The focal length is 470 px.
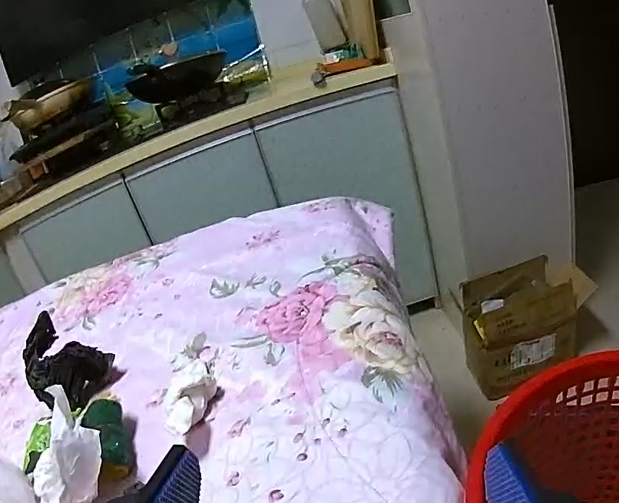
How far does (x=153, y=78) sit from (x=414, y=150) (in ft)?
2.398

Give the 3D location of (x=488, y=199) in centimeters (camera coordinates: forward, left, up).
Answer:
(102.3, -40.3, 12.9)

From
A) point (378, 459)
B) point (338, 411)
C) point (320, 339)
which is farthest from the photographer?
point (320, 339)

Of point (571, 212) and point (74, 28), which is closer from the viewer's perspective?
point (571, 212)

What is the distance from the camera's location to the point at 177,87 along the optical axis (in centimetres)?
128.7

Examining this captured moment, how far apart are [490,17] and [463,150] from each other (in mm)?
304

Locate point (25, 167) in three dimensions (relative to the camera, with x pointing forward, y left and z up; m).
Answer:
(1.189, 0.823, 0.278)

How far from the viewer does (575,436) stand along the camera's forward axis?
10.93 inches

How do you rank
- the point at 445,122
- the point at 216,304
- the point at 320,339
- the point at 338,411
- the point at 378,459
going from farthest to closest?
the point at 445,122 > the point at 216,304 > the point at 320,339 > the point at 338,411 > the point at 378,459

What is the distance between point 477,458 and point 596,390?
10.9 centimetres

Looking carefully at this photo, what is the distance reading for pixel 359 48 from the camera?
4.016 feet

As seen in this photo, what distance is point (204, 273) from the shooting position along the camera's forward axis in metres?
0.503

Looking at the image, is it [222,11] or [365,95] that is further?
[222,11]

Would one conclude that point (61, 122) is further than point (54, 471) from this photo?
Yes

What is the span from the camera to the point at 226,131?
1166 millimetres

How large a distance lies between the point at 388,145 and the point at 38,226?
982 millimetres

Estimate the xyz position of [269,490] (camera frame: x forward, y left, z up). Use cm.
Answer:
(23.0, 2.3, -12.7)

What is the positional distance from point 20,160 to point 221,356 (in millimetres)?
1254

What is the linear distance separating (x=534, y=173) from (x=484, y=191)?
13.3cm

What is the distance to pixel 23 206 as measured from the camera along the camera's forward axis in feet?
3.770

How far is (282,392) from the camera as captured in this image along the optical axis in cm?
29.9

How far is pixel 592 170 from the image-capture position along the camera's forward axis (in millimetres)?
1963

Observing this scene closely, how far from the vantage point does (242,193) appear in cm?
122.7
